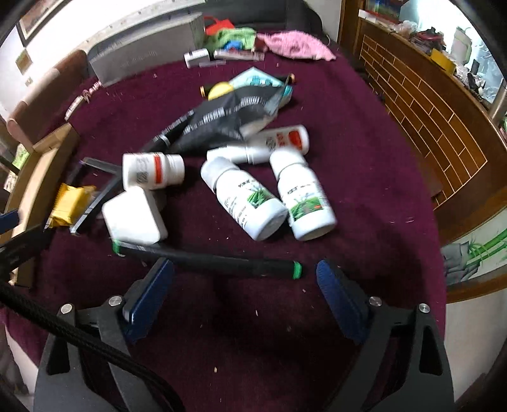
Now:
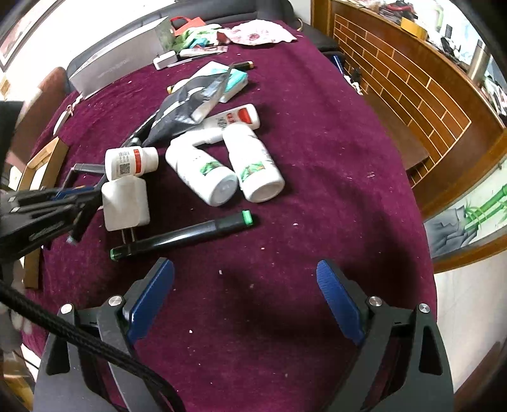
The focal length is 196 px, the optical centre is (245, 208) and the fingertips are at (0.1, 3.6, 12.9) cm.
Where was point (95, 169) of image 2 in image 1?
[107, 168]
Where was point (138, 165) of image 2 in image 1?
[159, 175]
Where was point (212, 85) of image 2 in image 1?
[272, 100]
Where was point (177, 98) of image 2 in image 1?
[223, 105]
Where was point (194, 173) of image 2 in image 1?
[240, 201]
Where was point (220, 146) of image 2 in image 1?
[265, 168]
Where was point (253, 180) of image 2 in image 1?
[308, 220]
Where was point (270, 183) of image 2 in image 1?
[325, 225]
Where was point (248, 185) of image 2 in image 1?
[301, 224]
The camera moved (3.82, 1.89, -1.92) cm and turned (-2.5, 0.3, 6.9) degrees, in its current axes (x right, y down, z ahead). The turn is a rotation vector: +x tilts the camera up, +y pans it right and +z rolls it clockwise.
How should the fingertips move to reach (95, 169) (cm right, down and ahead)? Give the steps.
Match in image 1: (107, 168)
Lens distortion: too large to triangulate
Estimated depth ≈ 21.5 cm
Right of the camera ≈ -21.5 cm
Down from the camera ≈ -5.6 cm
Offset = (right, down, depth) − fingertips = (-21.5, -5.6, 21.5) − (0.1, 3.6, 12.9) = (-21.6, -9.2, 8.6) cm
If I closed now, would that point be between the fingertips? no
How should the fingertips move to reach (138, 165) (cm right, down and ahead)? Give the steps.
Match in image 1: (159, 175)
Lens distortion: too large to triangulate
Estimated depth ≈ 18.0 cm
Right of the camera ≈ -11.2 cm
Down from the camera ≈ -4.5 cm
Offset = (right, down, depth) − fingertips = (-11.2, -4.5, 18.0) − (0.1, 3.6, 12.9) = (-11.3, -8.1, 5.1) cm
If I closed now, would that point be between the fingertips? no
